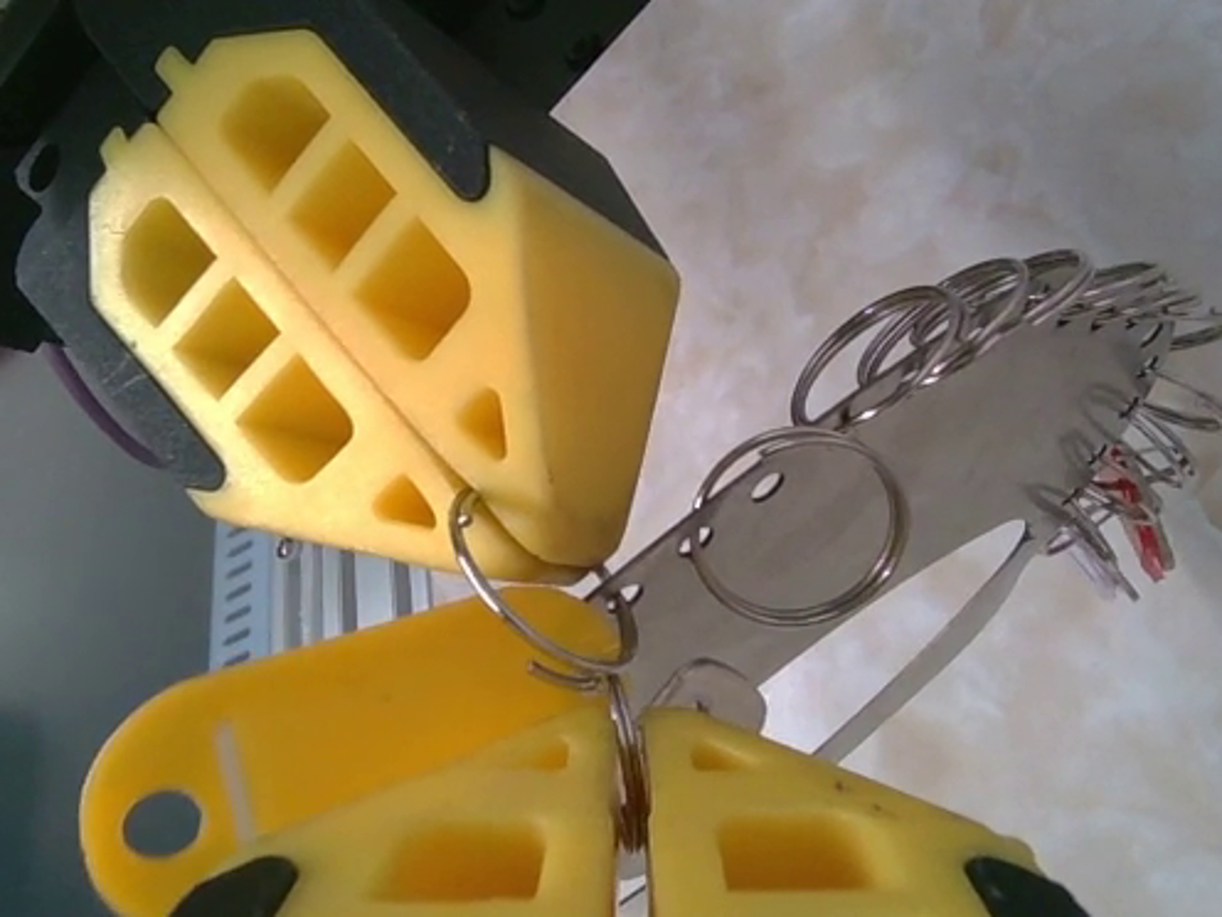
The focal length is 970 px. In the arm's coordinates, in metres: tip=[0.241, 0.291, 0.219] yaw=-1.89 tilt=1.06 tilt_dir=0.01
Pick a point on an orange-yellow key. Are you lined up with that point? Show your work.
Orange-yellow key: at (311, 738)
Spot straight below the gripper: (1034, 868)
Gap right in the picture ≈ -0.020 m
Gap up in the picture ≈ 0.001 m
Picture right, in the arm's axes = (cos(yaw), sin(yaw)) = (cos(-1.89), sin(-1.89)) = (-0.314, -0.949)
Picture up, in the arm's axes = (-sin(yaw), cos(yaw)) = (0.949, -0.314)
Move = gap right × picture right + gap up × picture up = -0.020 × (-0.314, -0.949) + 0.001 × (0.949, -0.314) = (0.007, 0.019) m
New position = tip + move = (0.241, 0.291) + (0.007, 0.019) = (0.248, 0.310) m
Length of the move = √(0.007² + 0.019²) = 0.02025 m
Lined up (within 0.02 m)? 0.02025 ≥ 0.02, so no
